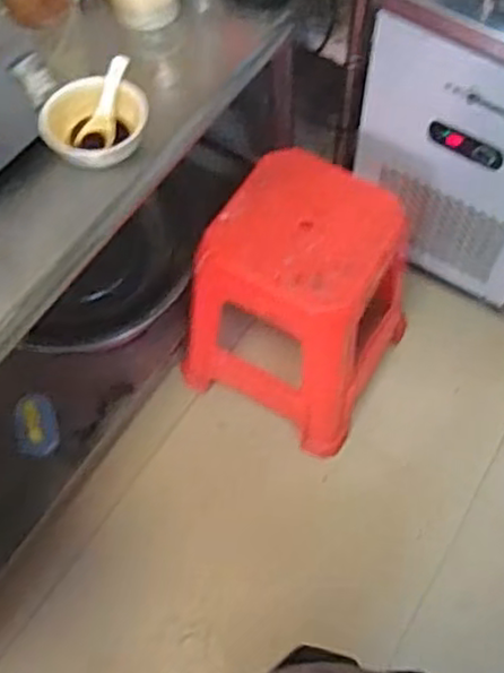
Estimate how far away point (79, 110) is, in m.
0.938
